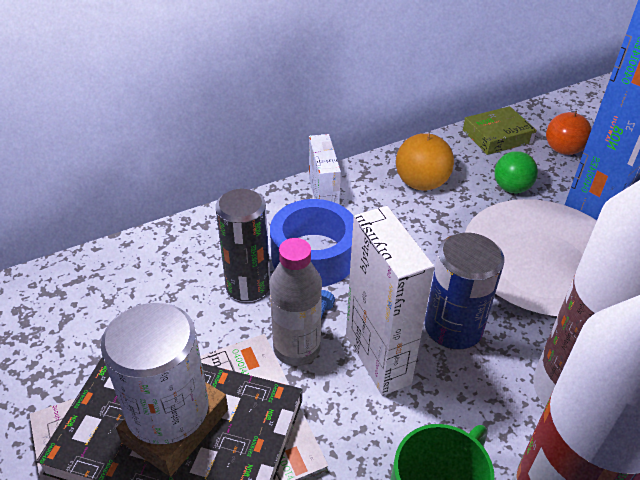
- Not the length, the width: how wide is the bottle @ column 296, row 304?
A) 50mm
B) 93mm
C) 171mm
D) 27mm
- A)
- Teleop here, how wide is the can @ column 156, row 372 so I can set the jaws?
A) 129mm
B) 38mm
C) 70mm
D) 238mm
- C)
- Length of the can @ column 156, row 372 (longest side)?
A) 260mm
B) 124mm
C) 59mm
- B)
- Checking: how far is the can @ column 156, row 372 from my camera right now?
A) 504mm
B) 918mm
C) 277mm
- A)
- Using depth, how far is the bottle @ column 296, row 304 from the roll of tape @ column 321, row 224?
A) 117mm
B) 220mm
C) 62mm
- B)
